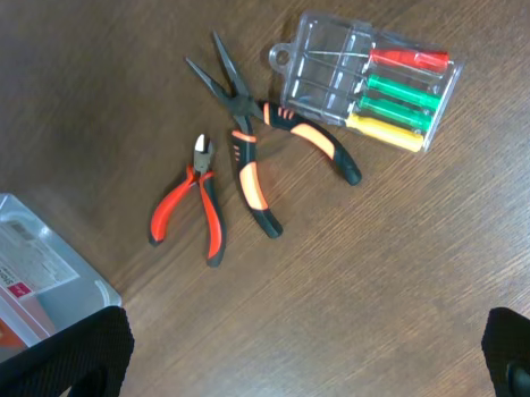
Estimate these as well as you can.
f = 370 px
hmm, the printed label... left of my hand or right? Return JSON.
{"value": "left"}

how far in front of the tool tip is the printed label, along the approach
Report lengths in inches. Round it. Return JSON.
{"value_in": 7}

